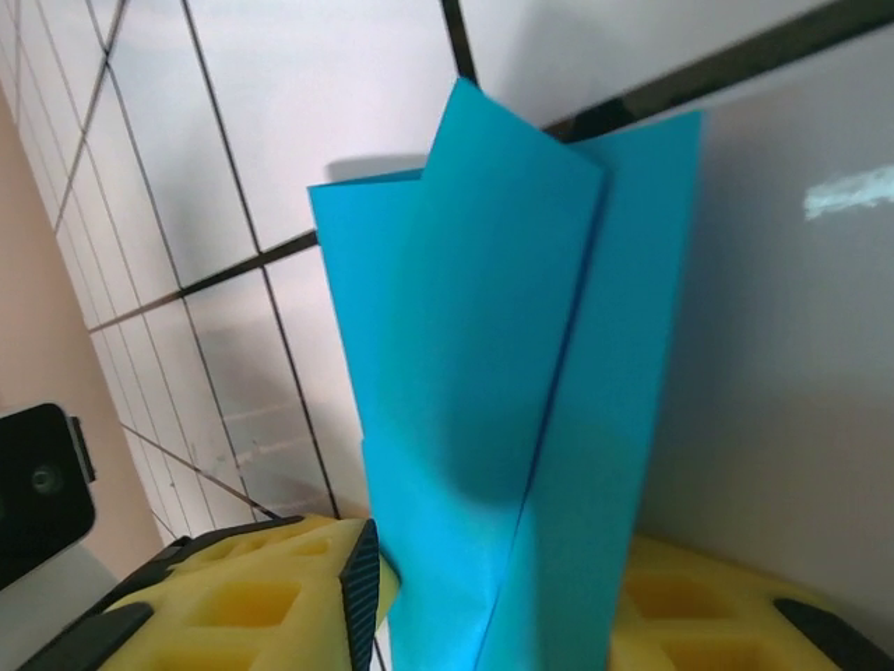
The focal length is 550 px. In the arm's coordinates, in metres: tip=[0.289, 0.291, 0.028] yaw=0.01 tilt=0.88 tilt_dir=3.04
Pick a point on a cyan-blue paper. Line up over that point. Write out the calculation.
Cyan-blue paper: at (495, 597)
Spot straight below the gripper: (469, 539)
Offset right in the image ≈ 0.007 m
Offset up in the image ≈ -0.009 m
Image right, in the arm's axes = (cos(yaw), sin(yaw)) = (cos(0.01), sin(0.01)) = (1.000, 0.010)
Image up, in the arm's axes = (-sin(yaw), cos(yaw)) = (-0.010, 1.000)
Move = offset right × image right + offset up × image up = 0.007 × (1.000, 0.010) + (-0.009) × (-0.010, 1.000) = (0.007, -0.009) m
Target = tip + move = (0.289, 0.291) + (0.007, -0.009) = (0.296, 0.282) m
Length of the move = √(0.007² + (-0.009)²) = 0.011 m
Lined up to begin with (within 0.02 m)? 0.011 < 0.02, so yes
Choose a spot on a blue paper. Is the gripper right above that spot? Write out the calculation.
Blue paper: at (454, 264)
Spot straight below the gripper: (469, 539)
Offset right in the image ≈ -0.002 m
Offset up in the image ≈ 0.047 m
Image right, in the arm's axes = (cos(yaw), sin(yaw)) = (cos(0.01), sin(0.01)) = (1.000, 0.010)
Image up, in the arm's axes = (-sin(yaw), cos(yaw)) = (-0.010, 1.000)
Move = offset right × image right + offset up × image up = -0.002 × (1.000, 0.010) + 0.047 × (-0.010, 1.000) = (-0.002, 0.047) m
Target = tip + move = (0.289, 0.291) + (-0.002, 0.047) = (0.287, 0.338) m
Length of the move = √((-0.002)² + 0.047²) = 0.047 m
Lined up (within 0.02 m)? 0.047 ≥ 0.02, so no
